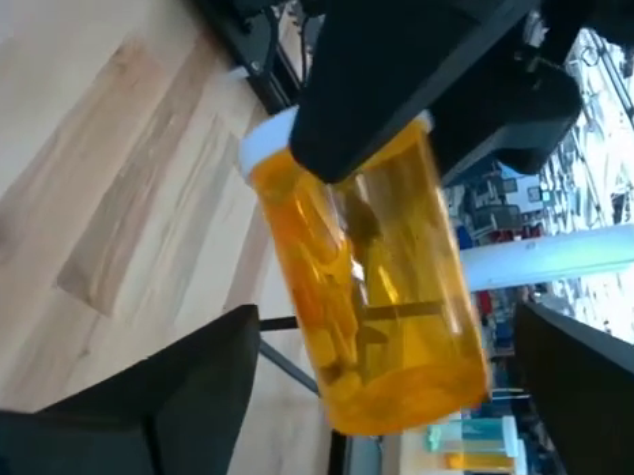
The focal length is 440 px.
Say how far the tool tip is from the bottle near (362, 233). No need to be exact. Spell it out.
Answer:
three centimetres
